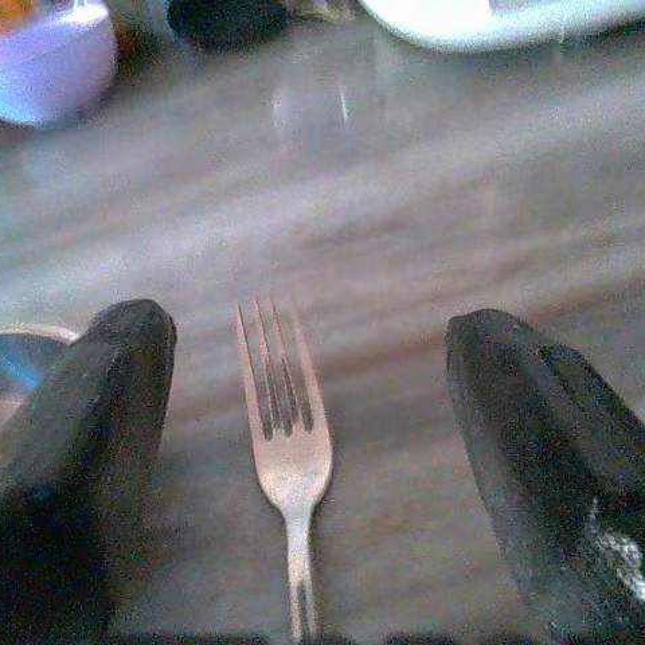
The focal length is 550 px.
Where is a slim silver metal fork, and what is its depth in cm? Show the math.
Pixel: (289, 444)
Edge pixels: (257, 472), (332, 462)
Apparent span = sqrt((332 - 257)^2 + (472 - 462)^2) = 76 px
Real span: about 1.9 cm
Depth = focal length * real span / apparent span = 550 * 1.9 / 76 = 13.8 cm
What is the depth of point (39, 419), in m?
0.064
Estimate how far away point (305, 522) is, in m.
0.126
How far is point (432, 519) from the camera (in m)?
0.122
